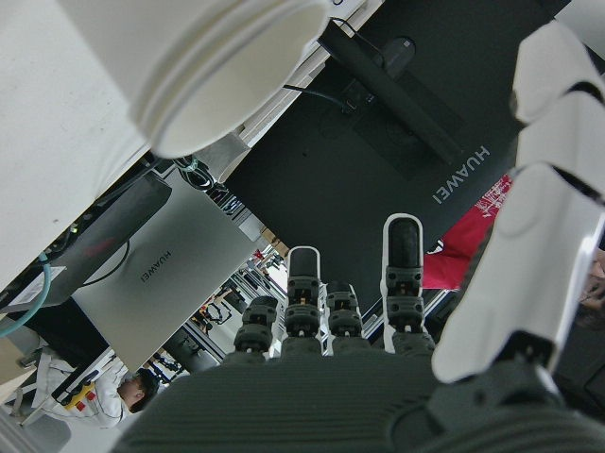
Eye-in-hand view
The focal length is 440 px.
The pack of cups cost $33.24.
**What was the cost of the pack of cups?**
The pack of cups cost $33.24.

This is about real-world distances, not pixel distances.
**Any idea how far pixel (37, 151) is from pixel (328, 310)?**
24.9 cm.

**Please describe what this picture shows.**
A tilted view from a robot's wrist shows its black and white fingers near a white cup, with screens, cables and a person in the background.

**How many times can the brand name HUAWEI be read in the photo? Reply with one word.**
Two

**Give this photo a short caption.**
Robot hand near a white cup

